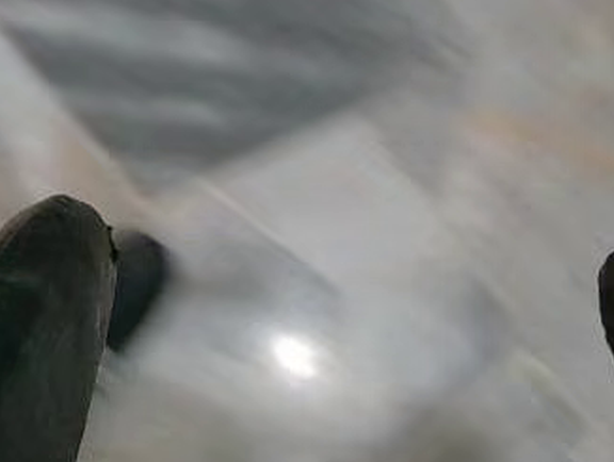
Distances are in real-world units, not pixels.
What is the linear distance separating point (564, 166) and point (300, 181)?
0.261 metres

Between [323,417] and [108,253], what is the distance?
589mm

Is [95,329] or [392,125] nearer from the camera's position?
[95,329]

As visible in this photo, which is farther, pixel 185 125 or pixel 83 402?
pixel 185 125

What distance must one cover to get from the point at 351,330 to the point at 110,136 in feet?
0.854

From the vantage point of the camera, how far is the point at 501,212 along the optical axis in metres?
0.697

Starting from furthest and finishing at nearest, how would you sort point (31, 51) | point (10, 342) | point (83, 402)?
point (31, 51) > point (83, 402) > point (10, 342)

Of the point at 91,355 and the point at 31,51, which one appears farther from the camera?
the point at 31,51

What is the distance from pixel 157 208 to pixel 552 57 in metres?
0.400

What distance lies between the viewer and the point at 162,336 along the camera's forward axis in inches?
24.41

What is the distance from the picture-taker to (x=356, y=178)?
2.149 feet

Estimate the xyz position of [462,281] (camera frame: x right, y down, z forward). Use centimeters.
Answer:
(13.9, 4.6, 68.5)

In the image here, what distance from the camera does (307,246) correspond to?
645 millimetres

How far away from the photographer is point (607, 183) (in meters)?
0.732

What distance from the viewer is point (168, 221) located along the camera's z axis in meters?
0.616

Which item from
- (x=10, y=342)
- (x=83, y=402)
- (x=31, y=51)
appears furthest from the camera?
(x=31, y=51)

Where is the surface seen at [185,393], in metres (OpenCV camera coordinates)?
(-0.101, 0.135, 0.628)

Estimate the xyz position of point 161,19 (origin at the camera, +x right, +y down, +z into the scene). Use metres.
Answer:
(-0.119, -0.171, 0.611)

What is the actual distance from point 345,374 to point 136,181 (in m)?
0.244

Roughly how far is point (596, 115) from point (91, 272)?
719 millimetres

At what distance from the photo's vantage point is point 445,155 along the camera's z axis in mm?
683

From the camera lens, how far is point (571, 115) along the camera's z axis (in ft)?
2.380

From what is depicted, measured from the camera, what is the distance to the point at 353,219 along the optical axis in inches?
25.76
